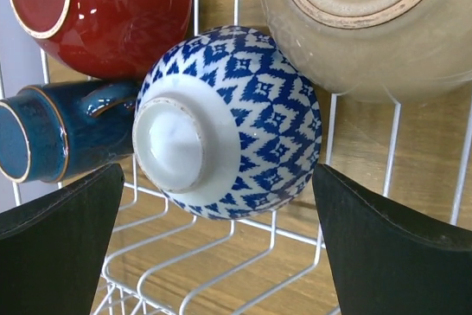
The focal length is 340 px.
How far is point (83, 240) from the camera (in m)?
0.111
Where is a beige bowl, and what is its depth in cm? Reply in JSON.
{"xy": [385, 7], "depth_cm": 10.1}
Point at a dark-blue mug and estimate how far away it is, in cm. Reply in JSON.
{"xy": [53, 132], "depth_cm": 19.7}
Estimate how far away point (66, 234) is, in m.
0.100
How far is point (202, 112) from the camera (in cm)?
15.6
